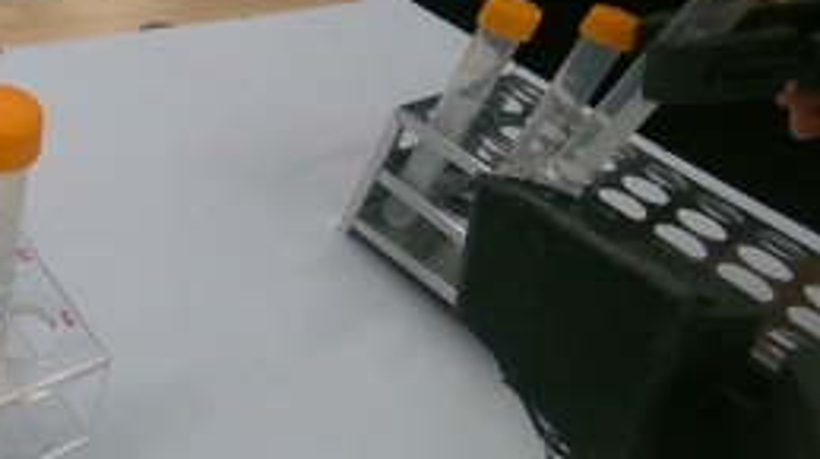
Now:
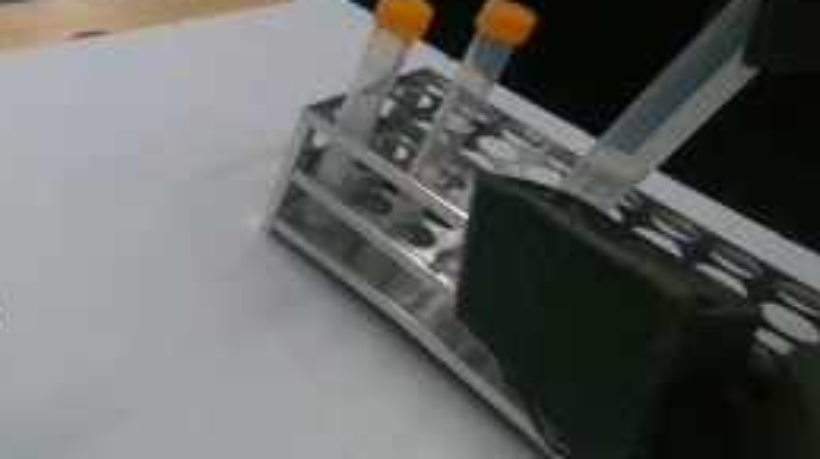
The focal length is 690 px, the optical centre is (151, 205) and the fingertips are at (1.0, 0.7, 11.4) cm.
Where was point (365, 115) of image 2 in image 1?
[460, 117]
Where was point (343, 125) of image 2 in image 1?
[436, 125]
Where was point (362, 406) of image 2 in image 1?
[446, 409]
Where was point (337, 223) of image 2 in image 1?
[421, 224]
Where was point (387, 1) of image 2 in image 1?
[496, 2]
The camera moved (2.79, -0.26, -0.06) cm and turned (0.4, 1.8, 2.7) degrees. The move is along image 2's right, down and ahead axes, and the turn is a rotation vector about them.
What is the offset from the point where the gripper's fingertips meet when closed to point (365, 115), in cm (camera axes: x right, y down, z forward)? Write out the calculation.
Same point in image 1: (460, 117)
Lens distortion: small
Corrected for the turn = (460, 117) rotated by (-0.4, -1.8, -2.7) degrees = (430, 109)
Parallax in x = 430 - 365 = 65 px
Pixels from centre = 430 - 151 = 279 px
Depth = (focal length × move right - pixels from centre × move ahead) / parallax = (690 × 2.79 - 279 × (-0.06)) / 65 = (1925.1 - (-16.74)) / 65 = 1941.84 / 65 = 29.9 cm
Right of the camera = (x - centre x) × depth / focal length = (365 - 151) × 29.9 / 690 = 9.3 cm
Down from the camera = (y - centre y) × depth / focal length = (115 - 205) × 29.9 / 690 = -3.9 cm
From the fingertips = (right, down, depth) - fingertips = (9.3, -3.9, 29.9) - (1.0, 0.7, 11.4) = (8.3, -4.6, 18.5) cm
Between the fingers? no
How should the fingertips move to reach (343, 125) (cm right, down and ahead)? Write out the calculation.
Same point in image 1: (436, 125)
Lens distortion: small
Corrected for the turn = (436, 125) rotated by (-0.4, -1.8, -2.7) degrees = (407, 118)
Parallax in x = 407 - 343 = 64 px
Pixels from centre = 407 - 151 = 256 px
Depth = (focal length × move right - pixels from centre × move ahead) / parallax = (690 × 2.79 - 256 × (-0.06)) / 64 = (1925.1 - (-15.36)) / 64 = 1940.46 / 64 = 30.3 cm
Right of the camera = (x - centre x) × depth / focal length = (343 - 151) × 30.3 / 690 = 8.4 cm
Down from the camera = (y - centre y) × depth / focal length = (125 - 205) × 30.3 / 690 = -3.5 cm
From the fingertips = (right, down, depth) - fingertips = (8.4, -3.5, 30.3) - (1.0, 0.7, 11.4) = (7.4, -4.2, 18.9) cm
Between the fingers? no
